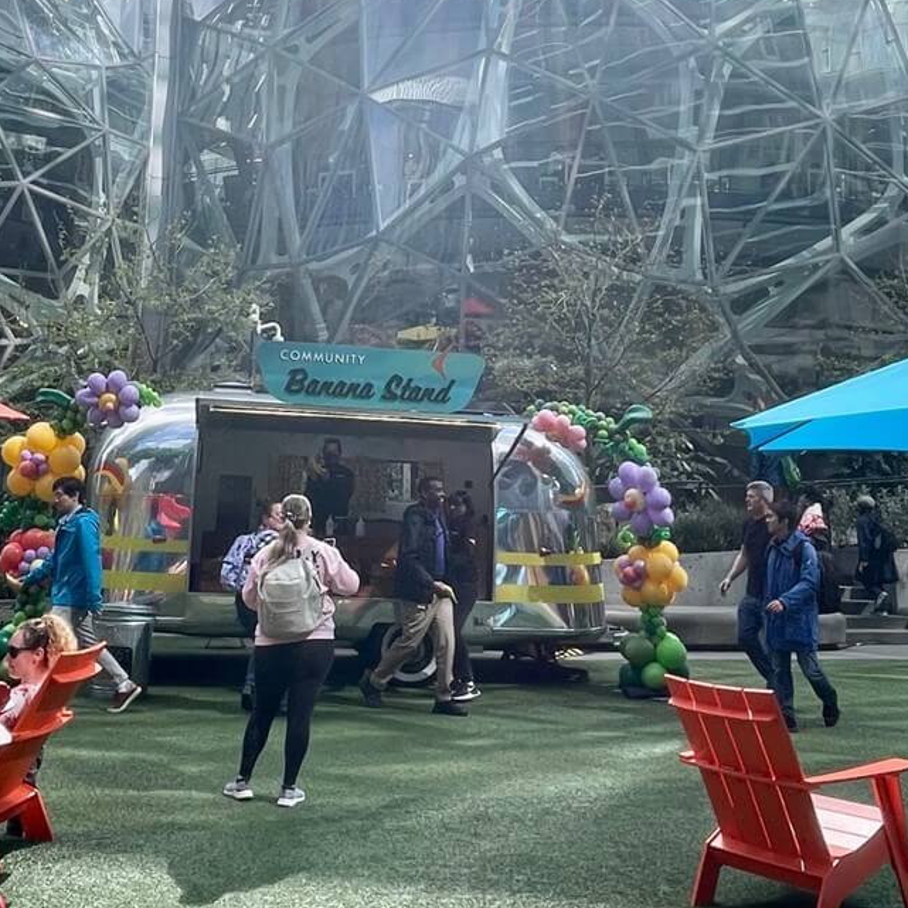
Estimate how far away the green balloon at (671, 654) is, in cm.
1133.6
